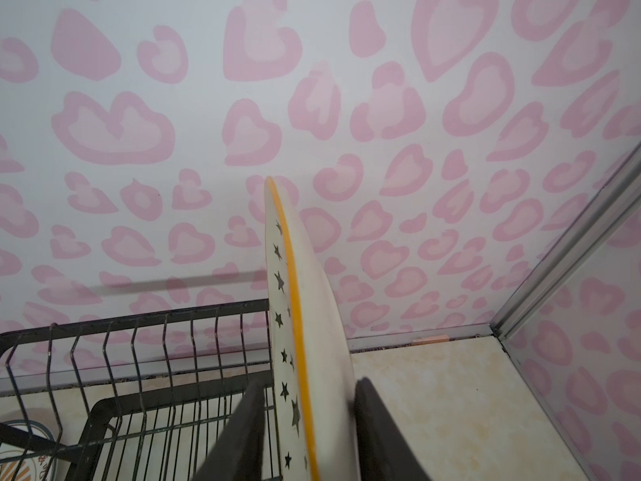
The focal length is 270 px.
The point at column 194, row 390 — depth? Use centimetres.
37.9 centimetres
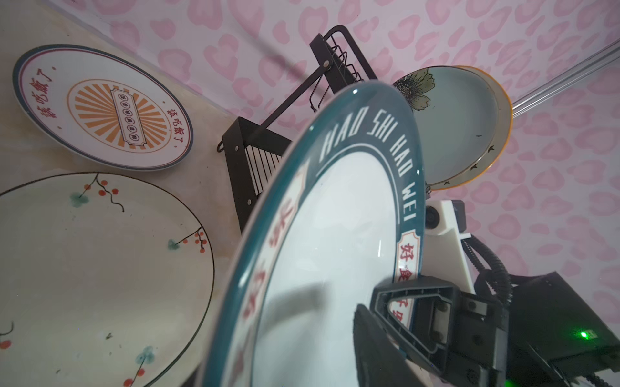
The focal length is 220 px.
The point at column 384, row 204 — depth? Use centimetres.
15.0 centimetres
